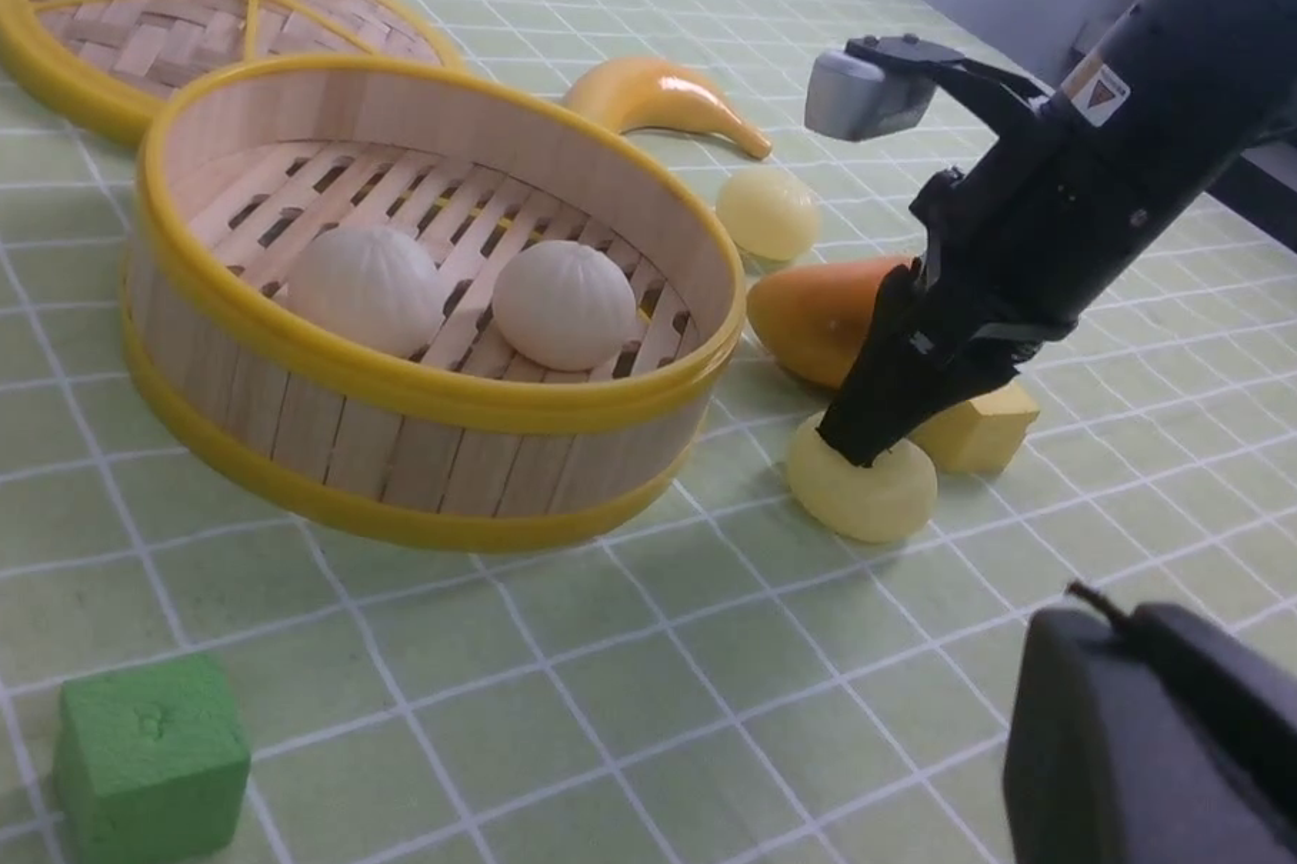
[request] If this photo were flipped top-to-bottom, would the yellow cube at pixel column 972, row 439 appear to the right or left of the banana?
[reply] Right
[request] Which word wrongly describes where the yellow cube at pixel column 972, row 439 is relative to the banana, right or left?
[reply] Left
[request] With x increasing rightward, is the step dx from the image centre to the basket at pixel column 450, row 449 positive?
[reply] No
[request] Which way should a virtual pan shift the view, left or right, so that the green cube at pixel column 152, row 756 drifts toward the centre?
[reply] Left
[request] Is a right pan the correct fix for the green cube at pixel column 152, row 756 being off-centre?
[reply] No
